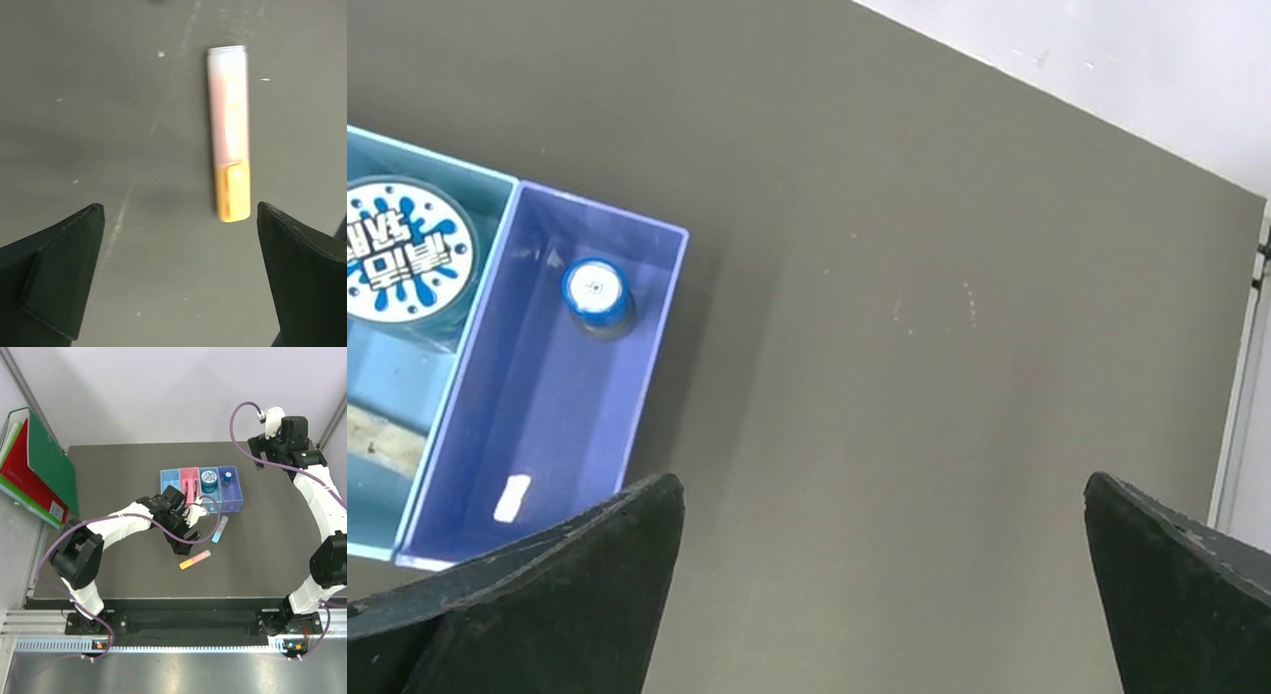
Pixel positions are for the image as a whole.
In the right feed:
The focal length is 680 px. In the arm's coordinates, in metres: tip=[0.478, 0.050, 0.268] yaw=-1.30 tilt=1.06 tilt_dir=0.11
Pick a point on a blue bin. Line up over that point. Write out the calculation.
Blue bin: pixel (392, 375)
Where the gripper would land: (761, 501)
Gap right in the picture ≈ -0.184 m
Gap up in the picture ≈ 0.058 m
Picture right, in the arm's axes = (cos(yaw), sin(yaw)) = (cos(-1.30), sin(-1.30)) = (0.267, -0.964)
Picture up, in the arm's axes = (-sin(yaw), cos(yaw)) = (0.964, 0.267)
Move = gap right × picture right + gap up × picture up = -0.184 × (0.267, -0.964) + 0.058 × (0.964, 0.267) = (0.007, 0.193) m
Goal = tip + move = (0.478, 0.050) + (0.007, 0.193) = (0.485, 0.243) m
Length of the move = √(0.007² + 0.193²) = 0.193 m
Already lined up (within 0.02 m)? 0.193 ≥ 0.02, so no
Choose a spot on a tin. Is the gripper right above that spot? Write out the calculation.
Tin: pixel (400, 254)
Where the gripper would land: (761, 501)
Gap right in the picture ≈ -0.161 m
Gap up in the picture ≈ 0.098 m
Picture right, in the arm's axes = (cos(yaw), sin(yaw)) = (cos(-1.30), sin(-1.30)) = (0.267, -0.964)
Picture up, in the arm's axes = (-sin(yaw), cos(yaw)) = (0.964, 0.267)
Move = gap right × picture right + gap up × picture up = -0.161 × (0.267, -0.964) + 0.098 × (0.964, 0.267) = (0.051, 0.181) m
Goal = tip + move = (0.478, 0.050) + (0.051, 0.181) = (0.529, 0.231) m
Length of the move = √(0.051² + 0.181²) = 0.188 m
Lined up (within 0.02 m)? 0.188 ≥ 0.02, so no
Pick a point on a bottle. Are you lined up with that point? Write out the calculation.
Bottle: pixel (599, 290)
Where the gripper would land: (761, 501)
Gap right in the picture ≈ -0.084 m
Gap up in the picture ≈ 0.091 m
Picture right, in the arm's axes = (cos(yaw), sin(yaw)) = (cos(-1.30), sin(-1.30)) = (0.267, -0.964)
Picture up, in the arm's axes = (-sin(yaw), cos(yaw)) = (0.964, 0.267)
Move = gap right × picture right + gap up × picture up = -0.084 × (0.267, -0.964) + 0.091 × (0.964, 0.267) = (0.065, 0.105) m
Goal = tip + move = (0.478, 0.050) + (0.065, 0.105) = (0.543, 0.155) m
Length of the move = √(0.065² + 0.105²) = 0.123 m
Lined up (within 0.02 m)? 0.123 ≥ 0.02, so no
